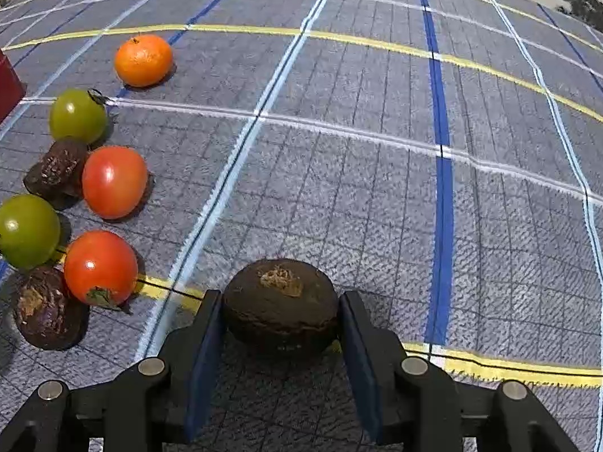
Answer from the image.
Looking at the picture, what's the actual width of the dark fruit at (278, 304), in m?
0.04 meters.
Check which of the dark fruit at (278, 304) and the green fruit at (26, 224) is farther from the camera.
The green fruit.
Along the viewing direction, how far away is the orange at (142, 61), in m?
0.20 meters.
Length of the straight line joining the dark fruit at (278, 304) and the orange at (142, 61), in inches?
7 inches.
